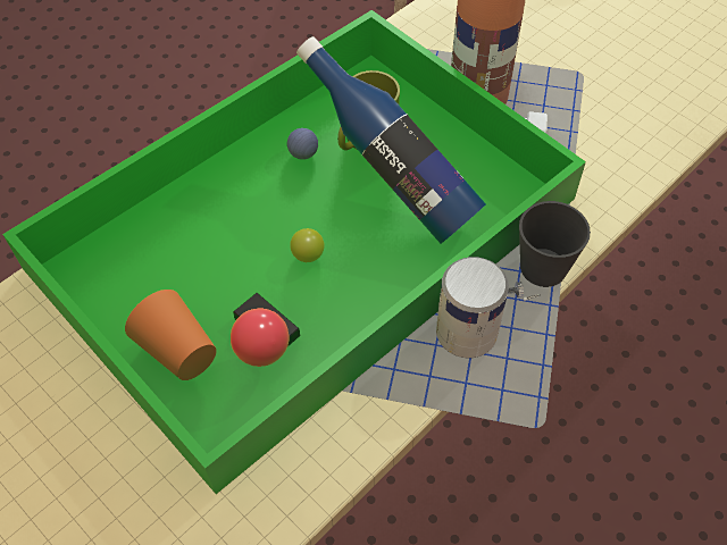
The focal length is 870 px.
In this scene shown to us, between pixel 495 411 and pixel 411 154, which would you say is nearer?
pixel 495 411

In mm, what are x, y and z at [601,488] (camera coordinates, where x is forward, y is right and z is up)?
(1618, 443, -403)

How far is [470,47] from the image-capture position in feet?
3.80

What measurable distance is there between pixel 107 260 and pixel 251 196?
0.667 feet

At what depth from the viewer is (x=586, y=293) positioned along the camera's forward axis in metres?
1.86

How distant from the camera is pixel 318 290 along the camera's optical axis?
108.4 cm

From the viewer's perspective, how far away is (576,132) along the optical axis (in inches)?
48.62

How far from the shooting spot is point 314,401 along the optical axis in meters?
0.97

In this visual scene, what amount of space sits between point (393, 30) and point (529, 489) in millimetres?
879

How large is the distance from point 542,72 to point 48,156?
50.79 inches

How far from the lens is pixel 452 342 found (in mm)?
1009

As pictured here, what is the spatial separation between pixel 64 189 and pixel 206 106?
403mm

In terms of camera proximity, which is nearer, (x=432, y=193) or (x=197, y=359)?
(x=197, y=359)

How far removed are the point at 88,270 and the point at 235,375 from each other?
247 millimetres

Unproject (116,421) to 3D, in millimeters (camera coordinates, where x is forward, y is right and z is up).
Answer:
(990, -279, -169)

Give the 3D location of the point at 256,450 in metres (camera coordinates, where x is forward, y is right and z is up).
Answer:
(0.941, -0.115, -0.191)

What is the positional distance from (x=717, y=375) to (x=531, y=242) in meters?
0.86

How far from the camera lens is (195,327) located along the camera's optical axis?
98.7 centimetres

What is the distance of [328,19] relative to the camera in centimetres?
236.5

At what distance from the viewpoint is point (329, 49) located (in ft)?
4.08
